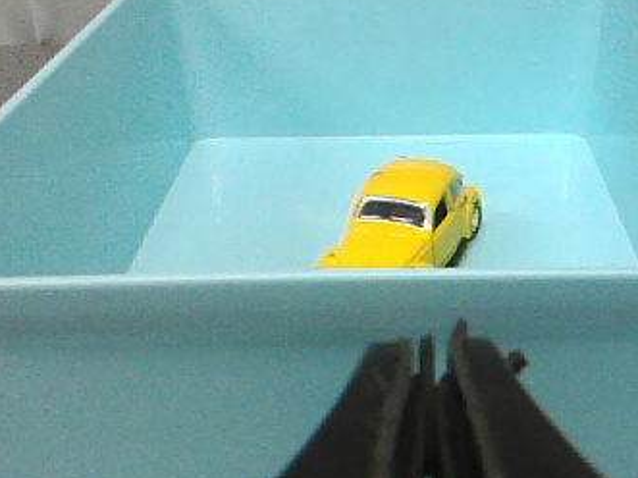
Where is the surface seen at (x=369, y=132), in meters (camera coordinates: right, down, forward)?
(0.028, -0.059, 0.522)

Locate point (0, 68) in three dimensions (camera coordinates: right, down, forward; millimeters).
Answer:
(-213, -116, 664)

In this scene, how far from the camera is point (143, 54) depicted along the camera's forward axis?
1.475ft

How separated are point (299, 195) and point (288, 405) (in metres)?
0.243

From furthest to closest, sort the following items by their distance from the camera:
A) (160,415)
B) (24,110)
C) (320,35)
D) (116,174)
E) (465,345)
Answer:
(320,35)
(116,174)
(24,110)
(160,415)
(465,345)

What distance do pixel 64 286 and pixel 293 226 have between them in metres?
0.228

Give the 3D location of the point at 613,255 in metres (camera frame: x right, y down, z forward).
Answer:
(0.128, 0.007, 0.401)

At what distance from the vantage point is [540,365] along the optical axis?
8.71 inches

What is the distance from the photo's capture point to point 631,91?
411 mm

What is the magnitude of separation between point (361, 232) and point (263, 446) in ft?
0.470

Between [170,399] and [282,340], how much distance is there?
3.3 centimetres

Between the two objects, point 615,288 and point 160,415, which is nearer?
point 615,288

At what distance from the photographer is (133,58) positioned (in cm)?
43.7

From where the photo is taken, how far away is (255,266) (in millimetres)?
412

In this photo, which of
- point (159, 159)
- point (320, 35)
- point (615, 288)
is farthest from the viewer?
point (320, 35)

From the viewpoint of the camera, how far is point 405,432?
103 millimetres

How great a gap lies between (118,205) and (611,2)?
0.833ft

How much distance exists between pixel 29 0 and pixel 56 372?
52.9 centimetres

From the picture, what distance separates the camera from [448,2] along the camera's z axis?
484 millimetres

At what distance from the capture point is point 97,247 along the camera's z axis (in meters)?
0.382

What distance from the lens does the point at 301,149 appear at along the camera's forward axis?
515 mm

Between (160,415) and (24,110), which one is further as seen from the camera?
(24,110)

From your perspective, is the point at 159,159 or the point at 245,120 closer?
the point at 159,159
